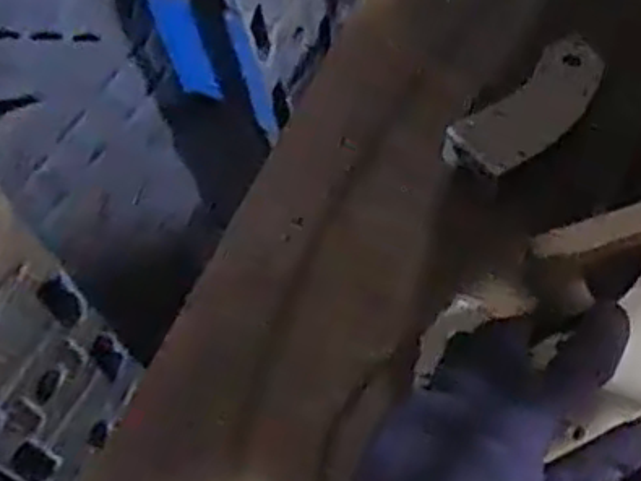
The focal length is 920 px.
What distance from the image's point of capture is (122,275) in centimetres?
112.4

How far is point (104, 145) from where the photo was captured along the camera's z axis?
1.011 metres

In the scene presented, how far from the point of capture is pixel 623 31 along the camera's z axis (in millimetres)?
754

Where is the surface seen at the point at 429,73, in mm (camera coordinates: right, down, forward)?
(91, -139, 764)

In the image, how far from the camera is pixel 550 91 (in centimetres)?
72.9

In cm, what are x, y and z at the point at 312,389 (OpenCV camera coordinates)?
(-0.1, 9.9, 64.9)

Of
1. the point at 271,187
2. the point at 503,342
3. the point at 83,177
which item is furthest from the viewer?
the point at 83,177

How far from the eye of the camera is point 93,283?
108.2 centimetres

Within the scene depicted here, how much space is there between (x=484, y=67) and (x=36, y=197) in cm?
44.4

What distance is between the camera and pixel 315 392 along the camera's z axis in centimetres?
64.7

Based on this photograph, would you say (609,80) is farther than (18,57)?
No

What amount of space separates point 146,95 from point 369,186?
408 millimetres

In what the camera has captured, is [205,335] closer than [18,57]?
Yes

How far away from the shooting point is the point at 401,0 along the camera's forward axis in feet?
2.627

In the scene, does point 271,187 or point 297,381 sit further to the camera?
point 271,187

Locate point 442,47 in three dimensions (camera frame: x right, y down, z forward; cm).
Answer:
(10.4, -16.4, 77.5)

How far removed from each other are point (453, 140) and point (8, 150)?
1.336 ft

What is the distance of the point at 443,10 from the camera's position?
79.4cm

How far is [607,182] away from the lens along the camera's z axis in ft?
2.174

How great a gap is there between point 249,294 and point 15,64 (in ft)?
1.063

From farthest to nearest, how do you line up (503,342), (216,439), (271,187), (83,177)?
1. (83,177)
2. (271,187)
3. (216,439)
4. (503,342)

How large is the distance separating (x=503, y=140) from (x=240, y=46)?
35.0 centimetres

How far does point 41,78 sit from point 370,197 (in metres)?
0.347
